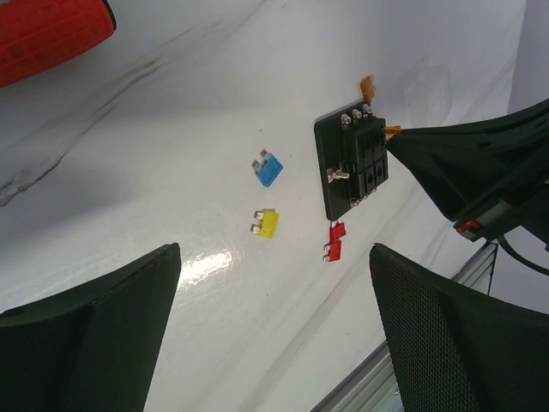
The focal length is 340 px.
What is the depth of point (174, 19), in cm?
16.6
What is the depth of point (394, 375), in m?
0.475
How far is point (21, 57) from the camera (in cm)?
11.5
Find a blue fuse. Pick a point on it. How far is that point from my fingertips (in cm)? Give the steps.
Where the fingertips would meet: at (260, 248), depth ~ 15.0 cm
Blue fuse: at (268, 171), depth ~ 22.6 cm
Ahead = object depth - fingertip depth = 22.6 - 15.0 = 7.6 cm
Right of the fingertips ~ 0.2 cm
Down from the fingertips ~ -4.2 cm
Distance = sqrt(ahead**2 + right**2 + down**2) = sqrt(7.6**2 + 0.2**2 + (-4.2)**2) = 8.7 cm
